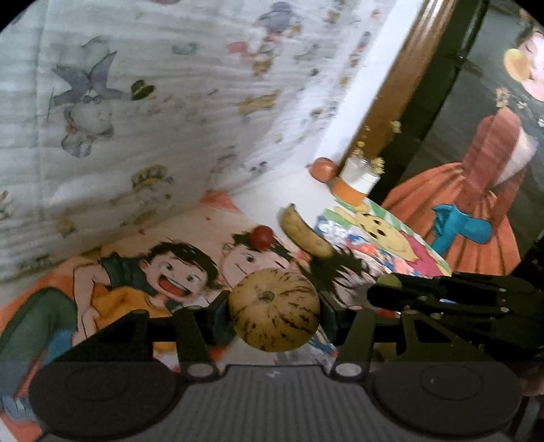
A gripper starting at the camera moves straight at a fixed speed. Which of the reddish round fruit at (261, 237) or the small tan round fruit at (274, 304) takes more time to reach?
the reddish round fruit
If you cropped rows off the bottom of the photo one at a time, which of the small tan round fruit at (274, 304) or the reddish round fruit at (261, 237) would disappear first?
the small tan round fruit
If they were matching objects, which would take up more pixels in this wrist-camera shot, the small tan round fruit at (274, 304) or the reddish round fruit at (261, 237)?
the small tan round fruit
